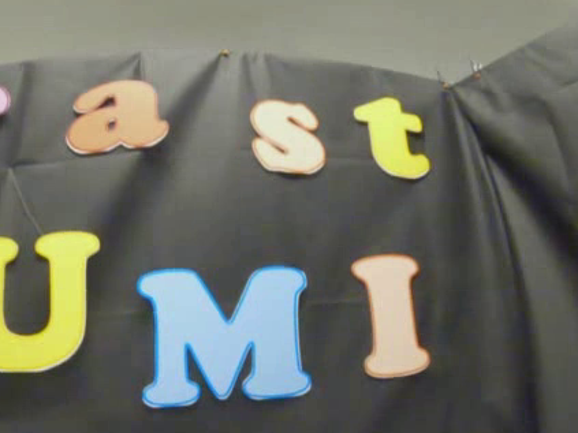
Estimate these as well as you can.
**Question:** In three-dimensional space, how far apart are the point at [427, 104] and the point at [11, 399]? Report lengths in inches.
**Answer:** Roughly 62.8 inches.

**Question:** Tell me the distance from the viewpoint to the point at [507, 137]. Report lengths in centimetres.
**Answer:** The point at [507, 137] sits about 124.1 centimetres away.

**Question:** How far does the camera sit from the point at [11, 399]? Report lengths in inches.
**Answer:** It's about 27.6 inches away.

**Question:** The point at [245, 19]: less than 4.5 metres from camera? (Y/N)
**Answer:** Y

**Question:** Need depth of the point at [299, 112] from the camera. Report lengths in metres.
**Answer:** Somewhere near 1.264 metres.

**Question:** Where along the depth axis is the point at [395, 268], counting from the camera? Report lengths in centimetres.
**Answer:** The camera is 112.2 centimetres from the point at [395, 268].

